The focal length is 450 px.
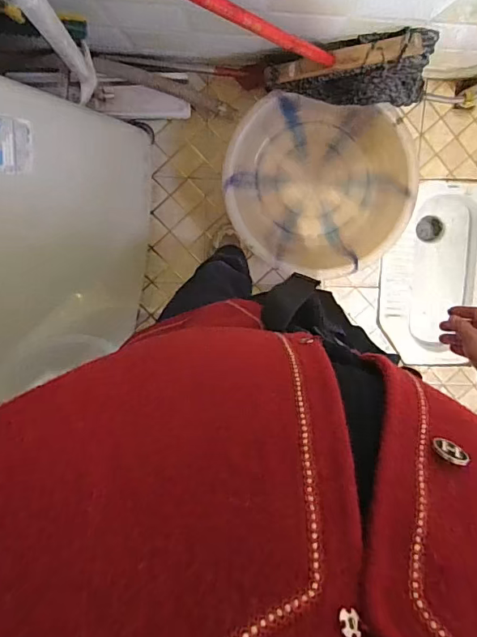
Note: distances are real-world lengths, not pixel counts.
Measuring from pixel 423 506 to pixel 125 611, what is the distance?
0.412 feet

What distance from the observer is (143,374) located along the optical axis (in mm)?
234

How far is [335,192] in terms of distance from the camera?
4.024ft

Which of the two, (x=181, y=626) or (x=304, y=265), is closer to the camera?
(x=181, y=626)

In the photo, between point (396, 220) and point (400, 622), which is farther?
point (396, 220)

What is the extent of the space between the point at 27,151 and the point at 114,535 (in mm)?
453

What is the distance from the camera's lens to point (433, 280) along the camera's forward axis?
139.6 centimetres

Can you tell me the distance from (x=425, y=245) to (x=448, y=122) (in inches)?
14.94

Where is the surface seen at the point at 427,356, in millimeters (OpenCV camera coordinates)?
(567, 104, 1361)

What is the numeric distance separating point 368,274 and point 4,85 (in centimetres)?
101.1

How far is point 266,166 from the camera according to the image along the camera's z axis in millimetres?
1186

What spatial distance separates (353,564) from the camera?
0.188 m

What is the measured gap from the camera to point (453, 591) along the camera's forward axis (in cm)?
19.0

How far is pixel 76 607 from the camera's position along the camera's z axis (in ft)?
0.541

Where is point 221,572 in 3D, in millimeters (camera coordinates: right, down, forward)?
(-5, 89, 179)

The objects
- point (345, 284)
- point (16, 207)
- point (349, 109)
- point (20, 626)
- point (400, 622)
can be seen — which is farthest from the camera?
point (345, 284)

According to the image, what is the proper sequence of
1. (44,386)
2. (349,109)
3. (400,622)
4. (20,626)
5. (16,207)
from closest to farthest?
(20,626)
(400,622)
(44,386)
(16,207)
(349,109)

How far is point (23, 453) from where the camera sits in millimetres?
183

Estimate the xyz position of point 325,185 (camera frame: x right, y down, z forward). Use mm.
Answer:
(244, -376, 1221)

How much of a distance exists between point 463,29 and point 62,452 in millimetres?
1141

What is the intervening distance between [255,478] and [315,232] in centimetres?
113.0

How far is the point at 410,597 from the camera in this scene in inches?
7.34
